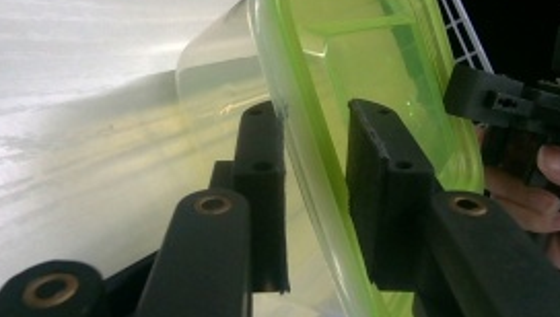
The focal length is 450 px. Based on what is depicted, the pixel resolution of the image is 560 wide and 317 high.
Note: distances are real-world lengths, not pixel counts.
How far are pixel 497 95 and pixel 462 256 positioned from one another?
0.168 meters

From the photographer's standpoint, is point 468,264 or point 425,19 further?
point 425,19

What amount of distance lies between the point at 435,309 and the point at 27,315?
0.064 metres

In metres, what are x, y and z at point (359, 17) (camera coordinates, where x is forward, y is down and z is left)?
(0.196, -0.062, -0.035)

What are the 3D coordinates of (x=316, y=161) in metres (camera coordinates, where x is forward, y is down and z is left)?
(0.120, 0.001, -0.010)

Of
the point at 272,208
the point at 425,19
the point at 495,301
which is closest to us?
the point at 495,301

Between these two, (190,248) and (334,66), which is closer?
(190,248)

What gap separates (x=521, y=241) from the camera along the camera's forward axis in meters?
0.069

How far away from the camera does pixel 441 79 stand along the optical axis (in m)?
0.225

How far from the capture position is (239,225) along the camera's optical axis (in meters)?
0.073

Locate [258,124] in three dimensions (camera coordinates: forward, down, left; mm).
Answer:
(114, -9, 5)

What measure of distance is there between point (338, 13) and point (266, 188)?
0.126 metres

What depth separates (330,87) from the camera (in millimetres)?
180

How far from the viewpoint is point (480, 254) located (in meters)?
0.065

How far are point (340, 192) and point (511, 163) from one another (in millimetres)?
188

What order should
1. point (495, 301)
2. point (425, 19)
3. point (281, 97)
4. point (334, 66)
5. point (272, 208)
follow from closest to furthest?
point (495, 301) → point (272, 208) → point (281, 97) → point (334, 66) → point (425, 19)

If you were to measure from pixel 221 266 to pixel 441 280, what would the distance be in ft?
0.127

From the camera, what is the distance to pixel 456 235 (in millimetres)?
70

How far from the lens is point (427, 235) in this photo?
0.259 feet

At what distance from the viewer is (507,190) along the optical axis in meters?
0.262

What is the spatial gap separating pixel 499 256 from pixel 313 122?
0.064 m

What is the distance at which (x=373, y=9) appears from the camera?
20.2 centimetres

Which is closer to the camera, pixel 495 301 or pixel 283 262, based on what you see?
pixel 495 301
